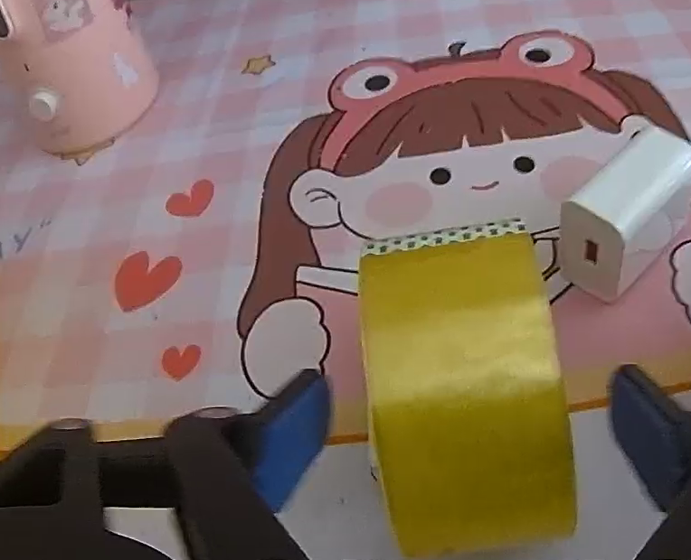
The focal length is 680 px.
**What is the true 3D distance from the white charger block at pixel (627, 223) to the yellow tape roll at pixel (468, 390) (meters)? Answer in JSON.**
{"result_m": 0.096}

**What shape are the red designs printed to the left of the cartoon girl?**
Hearts

**0.2 m — is pixel (246, 295) closer than that to the camera? Answer in JSON.**
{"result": false}

**How far away does the white charger block at pixel (627, 223) sit from the point where this was shot (meters)? Answer in JSON.**
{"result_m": 0.199}

**Which is farther away in this picture, the pink cylinder humidifier at pixel (52, 2) or the yellow tape roll at pixel (468, 390)? Answer in JSON.**
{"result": "pink cylinder humidifier"}

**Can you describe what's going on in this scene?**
A gripper with dark, blue-padded fingers is positioned around a roll of yellow tape on a pink checked surface printed with a cartoon girl and red hearts. A white block that looks like a charger lies to the right of the tape. A pink rounded object stands in the upper left corner.

